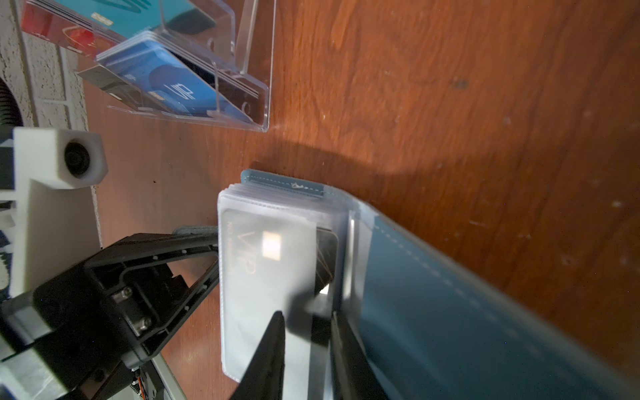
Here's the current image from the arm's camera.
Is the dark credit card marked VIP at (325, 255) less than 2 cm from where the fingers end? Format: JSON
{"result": false}

